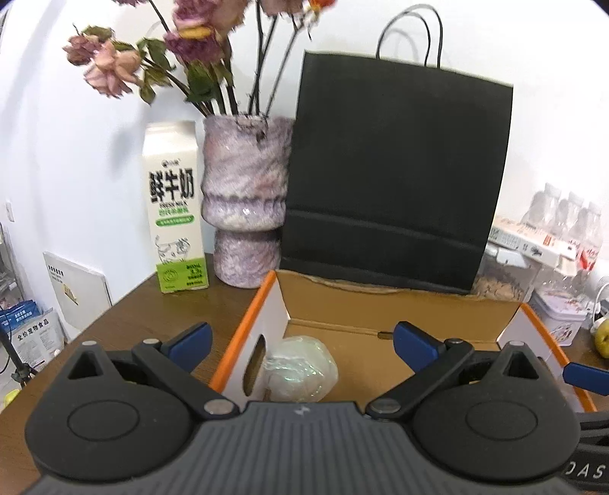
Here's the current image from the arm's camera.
Distance of the surface at (376, 324) relative to the cardboard box near (400, 305), in millimetres? No need to be exact.
=> 39 millimetres
How far back from the lens is the cardboard box near (400, 305), in millimetres? No need to be exact.
=> 311 millimetres
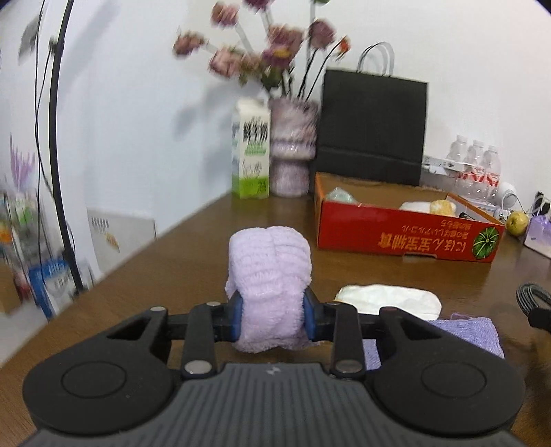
Distance of the rolled lilac towel near (269, 282) relative to the surface at (189, 189), in millimetres? No need to be exact.
=> 745 millimetres
How far back from the lens is the rolled lilac towel near (269, 282), in millimetres? No need to be exact.
=> 135 millimetres
